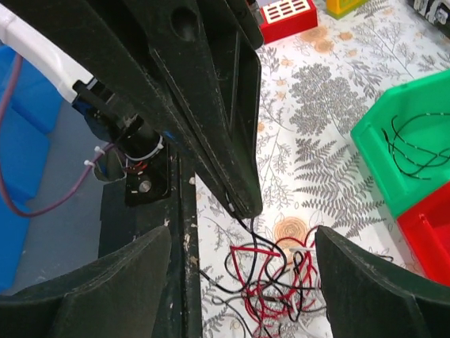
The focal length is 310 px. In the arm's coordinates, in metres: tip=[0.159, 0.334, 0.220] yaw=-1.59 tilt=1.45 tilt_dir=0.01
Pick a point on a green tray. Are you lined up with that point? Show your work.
Green tray: pixel (448, 91)
Going straight down, the gripper lands at: (242, 233)
Gap right in the image ~ 0.189 m
Gap up in the image ~ 0.207 m
Image right, in the arm's axes = (cos(yaw), sin(yaw)) = (cos(-1.59), sin(-1.59)) = (-0.019, -1.000)
Image up, in the arm's axes = (-sin(yaw), cos(yaw)) = (1.000, -0.019)
Move = gap right * image right + gap up * image up = 0.189 * (-0.019, -1.000) + 0.207 * (1.000, -0.019) = (0.203, -0.193) m
Target = tip + move = (0.159, 0.334) + (0.203, -0.193) = (0.362, 0.141) m
Length of the move = sqrt(0.203**2 + (-0.193)**2) = 0.280 m
Lined up (within 0.02 m)? 0.280 >= 0.02, so no
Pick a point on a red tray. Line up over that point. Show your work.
Red tray: pixel (449, 230)
Going straight down, the gripper lands at: (242, 233)
Gap right in the image ~ 0.163 m
Gap up in the image ~ 0.074 m
Image right, in the arm's axes = (cos(yaw), sin(yaw)) = (cos(-1.59), sin(-1.59)) = (-0.019, -1.000)
Image up, in the arm's axes = (-sin(yaw), cos(yaw)) = (1.000, -0.019)
Move = gap right * image right + gap up * image up = 0.163 * (-0.019, -1.000) + 0.074 * (1.000, -0.019) = (0.071, -0.164) m
Target = tip + move = (0.159, 0.334) + (0.071, -0.164) = (0.230, 0.170) m
Length of the move = sqrt(0.071**2 + (-0.164)**2) = 0.179 m
Lined up before the move (within 0.02 m)? 0.179 >= 0.02, so no
